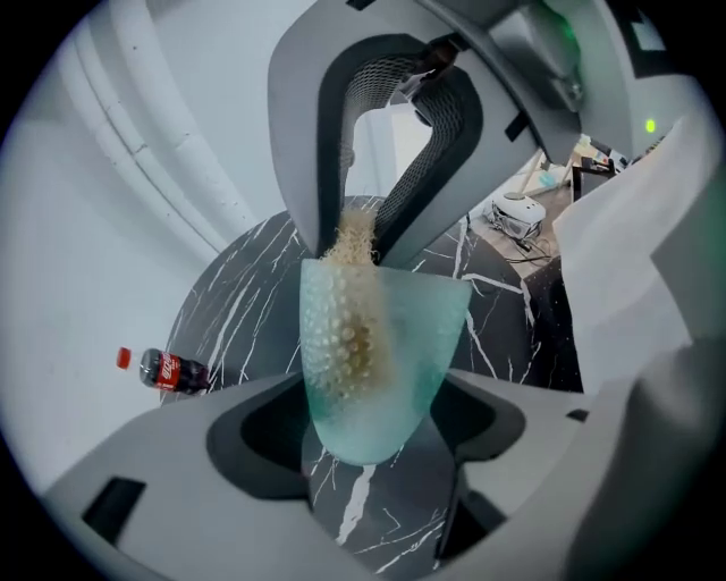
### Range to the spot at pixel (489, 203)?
119.4 centimeters

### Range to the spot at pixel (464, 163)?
4.4 centimeters

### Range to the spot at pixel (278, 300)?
28.0 centimeters

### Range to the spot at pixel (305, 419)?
8.8 centimeters

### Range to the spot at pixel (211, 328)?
27.9 centimeters

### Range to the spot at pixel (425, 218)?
6.1 centimeters

